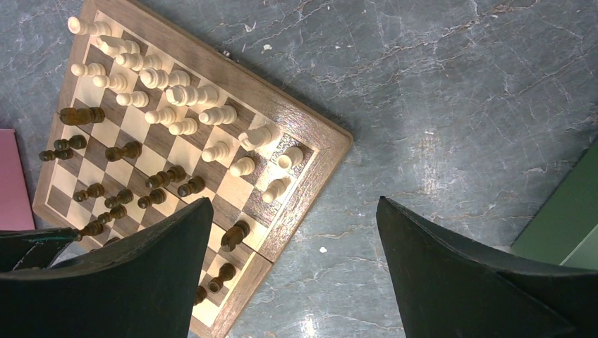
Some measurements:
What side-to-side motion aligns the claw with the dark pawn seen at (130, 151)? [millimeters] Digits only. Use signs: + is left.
162

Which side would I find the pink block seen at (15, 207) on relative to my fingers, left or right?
left

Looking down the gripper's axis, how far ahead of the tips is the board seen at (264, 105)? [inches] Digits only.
5.1

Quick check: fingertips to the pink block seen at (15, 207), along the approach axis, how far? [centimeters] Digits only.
13.2

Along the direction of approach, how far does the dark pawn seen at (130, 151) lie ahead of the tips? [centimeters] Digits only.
12.3

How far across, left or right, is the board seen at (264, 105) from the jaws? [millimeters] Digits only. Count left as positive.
25

